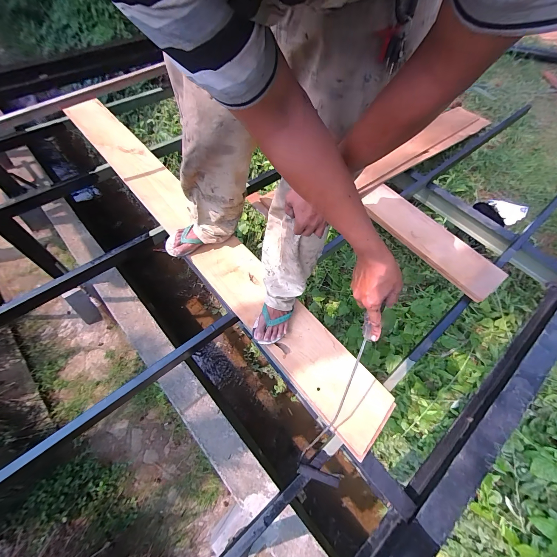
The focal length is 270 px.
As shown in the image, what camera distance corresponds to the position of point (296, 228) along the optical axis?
58.4cm

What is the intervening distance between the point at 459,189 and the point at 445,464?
1.55 metres

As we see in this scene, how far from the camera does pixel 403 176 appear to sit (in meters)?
1.46

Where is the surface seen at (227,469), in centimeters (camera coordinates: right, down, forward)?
(-44.1, 165.0, 236.7)

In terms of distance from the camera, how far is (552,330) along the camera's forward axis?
967mm

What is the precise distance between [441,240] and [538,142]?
1592 mm

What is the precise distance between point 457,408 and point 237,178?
1470 mm

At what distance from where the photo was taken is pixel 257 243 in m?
1.76

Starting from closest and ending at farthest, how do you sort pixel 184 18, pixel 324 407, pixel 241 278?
pixel 184 18, pixel 324 407, pixel 241 278

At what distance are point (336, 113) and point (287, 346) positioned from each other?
0.65 m

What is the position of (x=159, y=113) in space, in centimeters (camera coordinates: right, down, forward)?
(-104.0, -144.4, 239.5)

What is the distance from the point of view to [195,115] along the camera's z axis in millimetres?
560

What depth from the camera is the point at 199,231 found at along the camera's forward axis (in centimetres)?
98.6

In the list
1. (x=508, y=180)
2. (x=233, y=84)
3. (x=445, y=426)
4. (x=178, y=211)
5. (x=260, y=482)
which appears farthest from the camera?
(x=260, y=482)

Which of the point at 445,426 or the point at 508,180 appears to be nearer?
the point at 445,426

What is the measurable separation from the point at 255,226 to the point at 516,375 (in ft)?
4.69

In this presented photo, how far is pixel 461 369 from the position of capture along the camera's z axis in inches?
51.45

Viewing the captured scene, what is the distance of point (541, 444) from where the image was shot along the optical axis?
1.16 metres

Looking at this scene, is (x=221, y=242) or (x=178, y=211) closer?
(x=221, y=242)

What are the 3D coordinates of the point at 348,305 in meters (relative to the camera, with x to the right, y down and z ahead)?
(0.383, 0.146, 1.506)

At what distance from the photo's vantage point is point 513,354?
1.06 metres

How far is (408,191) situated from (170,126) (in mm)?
1835

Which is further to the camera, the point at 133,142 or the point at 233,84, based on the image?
the point at 133,142
